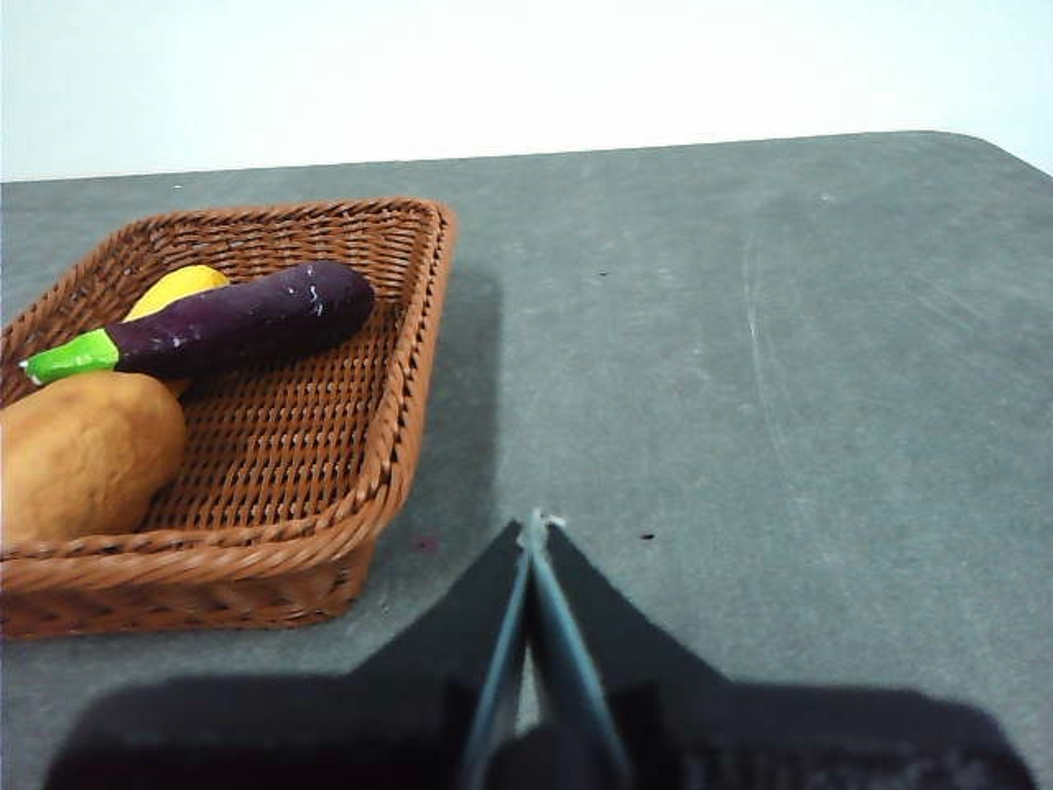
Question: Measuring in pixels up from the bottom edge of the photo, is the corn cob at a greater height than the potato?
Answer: yes

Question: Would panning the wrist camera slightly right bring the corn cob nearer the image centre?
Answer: no

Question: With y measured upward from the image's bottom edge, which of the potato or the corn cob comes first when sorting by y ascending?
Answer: the potato

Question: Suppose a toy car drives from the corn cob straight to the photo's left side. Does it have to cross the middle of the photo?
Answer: no

